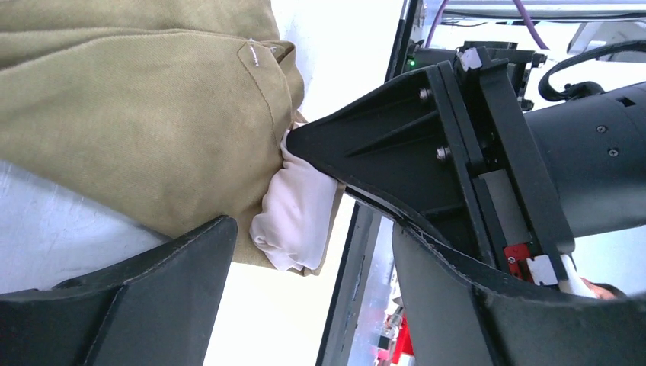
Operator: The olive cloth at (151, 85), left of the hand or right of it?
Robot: left
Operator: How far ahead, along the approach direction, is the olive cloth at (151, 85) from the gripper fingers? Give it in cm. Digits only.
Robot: 0.8
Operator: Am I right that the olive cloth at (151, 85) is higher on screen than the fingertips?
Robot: yes
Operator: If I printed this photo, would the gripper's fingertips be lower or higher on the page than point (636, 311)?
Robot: higher
